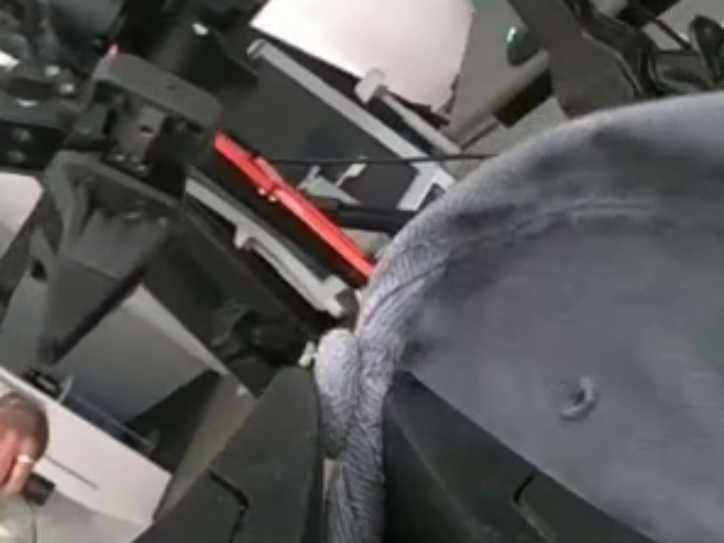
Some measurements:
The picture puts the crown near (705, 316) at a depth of 0.139 metres.
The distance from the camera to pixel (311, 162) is 2.352 metres.
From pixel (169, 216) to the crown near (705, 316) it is 0.269 metres.
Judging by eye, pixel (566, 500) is 0.071 metres from the camera.
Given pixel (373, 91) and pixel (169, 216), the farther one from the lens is pixel (373, 91).
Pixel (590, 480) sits 0.136 metres from the camera.
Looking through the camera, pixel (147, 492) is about 4.426 metres away.
